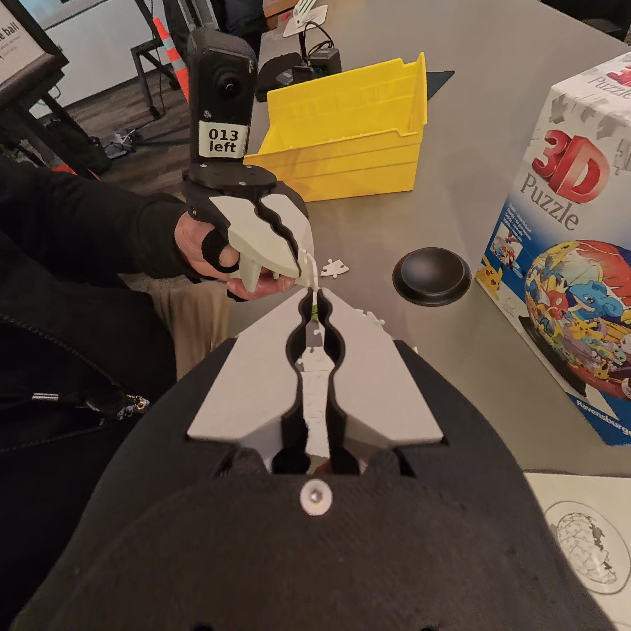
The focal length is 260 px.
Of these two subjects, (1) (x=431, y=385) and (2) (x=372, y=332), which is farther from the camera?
(2) (x=372, y=332)

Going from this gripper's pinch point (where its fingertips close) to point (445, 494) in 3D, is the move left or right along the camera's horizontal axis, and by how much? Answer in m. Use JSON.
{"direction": "right", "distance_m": 0.024}

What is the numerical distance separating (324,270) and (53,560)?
39.1cm

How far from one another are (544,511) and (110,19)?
536.5 cm

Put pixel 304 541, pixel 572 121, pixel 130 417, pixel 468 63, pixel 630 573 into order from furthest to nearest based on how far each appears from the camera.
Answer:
1. pixel 468 63
2. pixel 130 417
3. pixel 630 573
4. pixel 572 121
5. pixel 304 541

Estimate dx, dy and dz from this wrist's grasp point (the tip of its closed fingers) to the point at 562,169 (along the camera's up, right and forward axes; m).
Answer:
(0.081, 0.161, 0.020)

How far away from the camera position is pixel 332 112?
515 millimetres

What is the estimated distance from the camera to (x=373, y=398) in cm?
7.4

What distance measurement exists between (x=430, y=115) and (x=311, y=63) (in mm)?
425

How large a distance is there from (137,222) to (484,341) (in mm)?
422

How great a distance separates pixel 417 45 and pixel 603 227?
84.9 cm

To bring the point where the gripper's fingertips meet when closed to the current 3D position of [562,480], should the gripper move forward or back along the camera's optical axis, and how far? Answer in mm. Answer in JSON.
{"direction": "forward", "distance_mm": 61}

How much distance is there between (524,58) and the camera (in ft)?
1.748

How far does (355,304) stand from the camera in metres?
0.347

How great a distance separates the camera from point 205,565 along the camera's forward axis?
0.041 metres

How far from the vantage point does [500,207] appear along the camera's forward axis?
1.191 ft

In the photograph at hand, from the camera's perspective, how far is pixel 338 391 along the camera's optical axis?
76mm

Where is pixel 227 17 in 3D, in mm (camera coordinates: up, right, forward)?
(1709, -502, 1519)

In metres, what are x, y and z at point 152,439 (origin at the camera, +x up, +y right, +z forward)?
(-0.029, -0.039, 0.063)

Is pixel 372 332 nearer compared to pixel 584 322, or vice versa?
pixel 372 332

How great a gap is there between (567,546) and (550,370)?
5.34 inches

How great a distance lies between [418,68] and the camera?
43.6 cm

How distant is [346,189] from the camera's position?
0.436m

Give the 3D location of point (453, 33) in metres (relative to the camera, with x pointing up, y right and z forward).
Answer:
(0.719, 0.351, 0.674)

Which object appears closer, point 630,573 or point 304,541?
point 304,541

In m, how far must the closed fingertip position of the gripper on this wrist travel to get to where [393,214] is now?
0.315

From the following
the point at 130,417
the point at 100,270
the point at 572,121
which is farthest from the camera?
the point at 100,270
